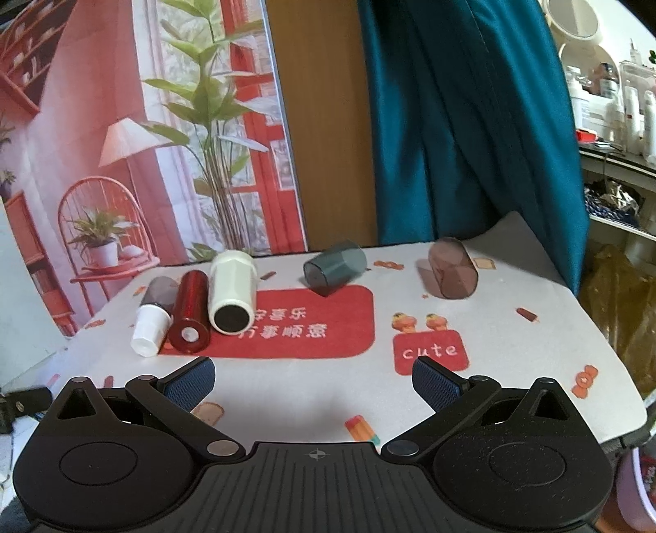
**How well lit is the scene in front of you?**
Brightly and evenly lit

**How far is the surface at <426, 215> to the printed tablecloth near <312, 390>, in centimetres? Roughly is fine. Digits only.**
44

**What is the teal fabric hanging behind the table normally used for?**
A hanging curtain like that is normally used to cover or screen off an area.

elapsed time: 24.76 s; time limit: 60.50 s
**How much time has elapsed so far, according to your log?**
The elapsed time is 24.76 s.

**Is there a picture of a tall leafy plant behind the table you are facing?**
Yes, a tall leafy plant is pictured on the backdrop.

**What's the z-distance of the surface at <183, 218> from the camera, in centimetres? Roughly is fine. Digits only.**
87

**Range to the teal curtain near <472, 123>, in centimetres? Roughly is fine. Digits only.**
40

